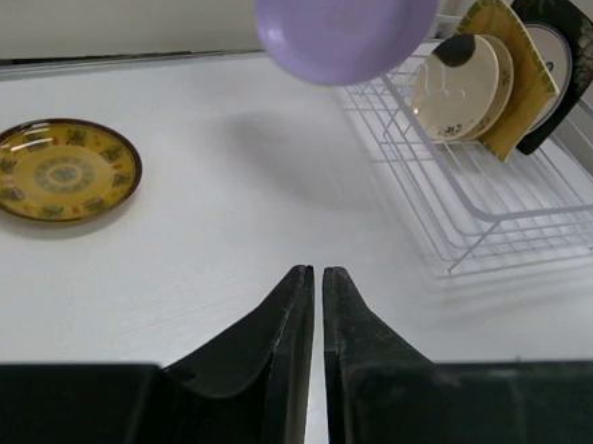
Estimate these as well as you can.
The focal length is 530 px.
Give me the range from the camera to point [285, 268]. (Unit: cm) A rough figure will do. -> About 52cm.
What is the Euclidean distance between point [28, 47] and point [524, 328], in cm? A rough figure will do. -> It comes to 66cm.
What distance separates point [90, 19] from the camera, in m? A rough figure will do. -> Around 0.67m.
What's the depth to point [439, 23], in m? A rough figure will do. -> Point [439, 23] sits about 1.00m away.
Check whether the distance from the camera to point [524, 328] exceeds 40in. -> no
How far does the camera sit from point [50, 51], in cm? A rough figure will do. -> Close to 67cm.
